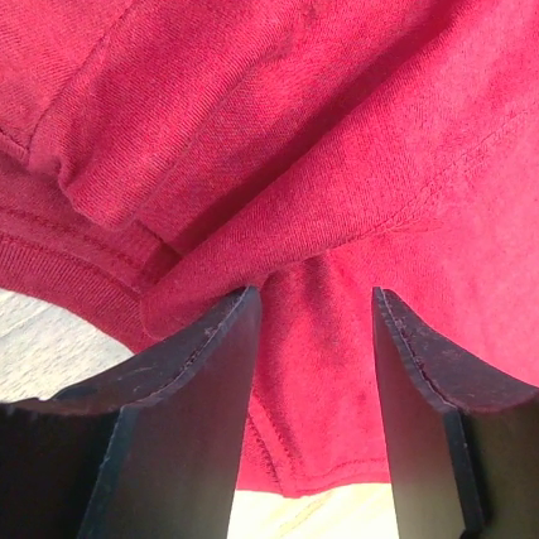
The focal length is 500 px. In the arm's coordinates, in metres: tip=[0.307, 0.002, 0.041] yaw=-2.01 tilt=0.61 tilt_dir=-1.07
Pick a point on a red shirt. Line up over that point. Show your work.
Red shirt: at (174, 119)
Going straight down, the gripper lands at: (291, 265)
Gap right in the picture ~ -0.034 m
Gap up in the picture ~ 0.055 m
Picture right, in the arm's axes = (cos(yaw), sin(yaw)) = (cos(-2.01), sin(-2.01)) = (-0.425, -0.905)
Picture up, in the arm's axes = (-sin(yaw), cos(yaw)) = (0.905, -0.425)
Move = gap right * picture right + gap up * picture up = -0.034 * (-0.425, -0.905) + 0.055 * (0.905, -0.425) = (0.064, 0.007) m
Goal = tip + move = (0.307, 0.002) + (0.064, 0.007) = (0.371, 0.009) m
Distance to move = sqrt(0.064**2 + 0.007**2) = 0.064 m
Lined up before moving (within 0.02 m)? 0.064 >= 0.02, so no
